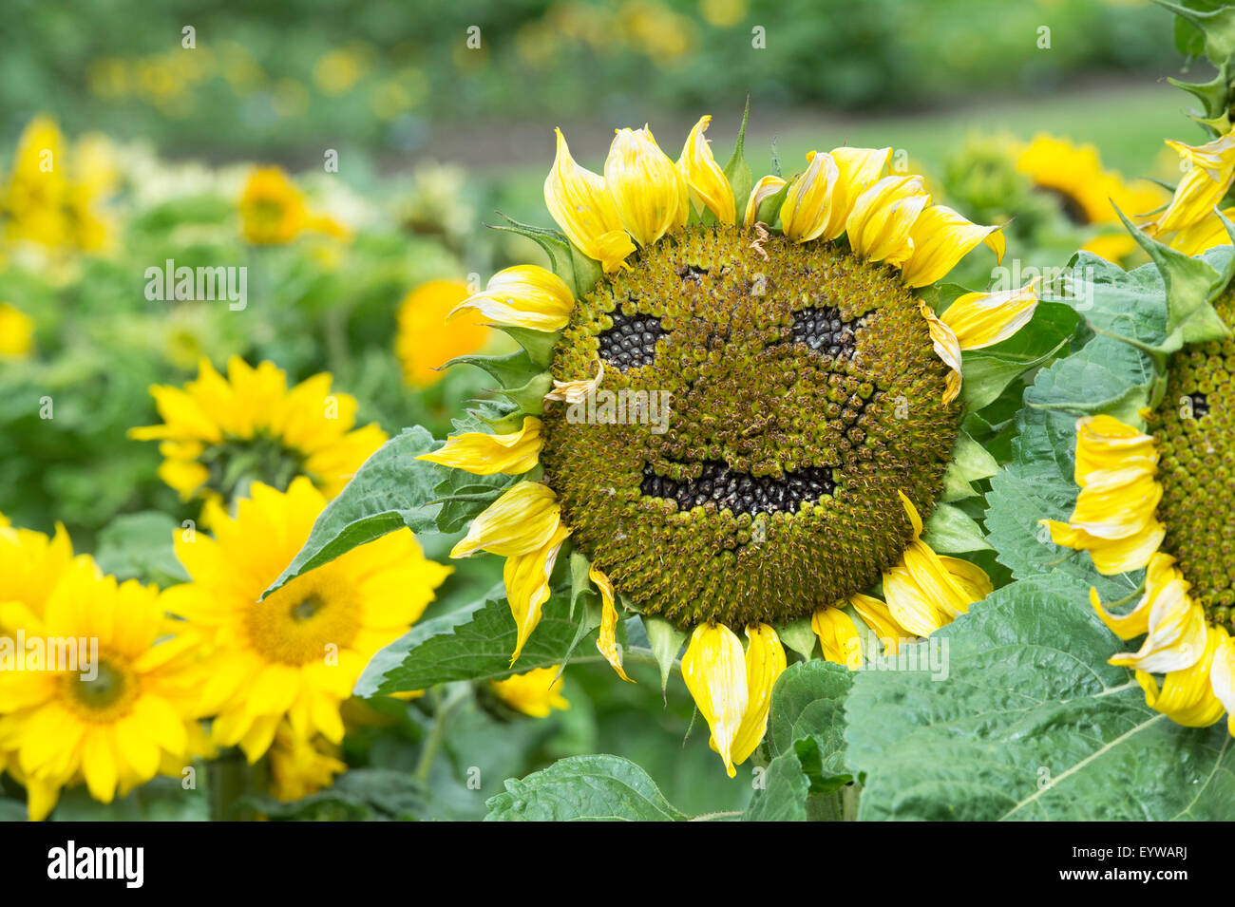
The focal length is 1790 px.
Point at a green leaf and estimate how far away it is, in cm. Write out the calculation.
Pixel: (468, 646)
Opposite edges: (357, 683), (572, 621)
Size in the image = √((572 − 357)² + (683 − 621)²) = 224 px
True size ≈ 9.7 cm
Distance = focal length × true size ÷ size in the image = 1790 × 9.7 ÷ 224 = 77.5 cm
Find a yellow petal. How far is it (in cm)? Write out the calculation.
Pixel: (717, 684)
Opposite edges: (708, 623), (731, 776)
Size in the image = √((731 − 708)² + (776 − 623)²) = 155 px
True size ≈ 6.1 cm
Distance = focal length × true size ÷ size in the image = 1790 × 6.1 ÷ 155 = 70.4 cm
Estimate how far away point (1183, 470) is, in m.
0.634
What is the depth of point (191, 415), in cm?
100.0
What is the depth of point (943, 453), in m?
0.720
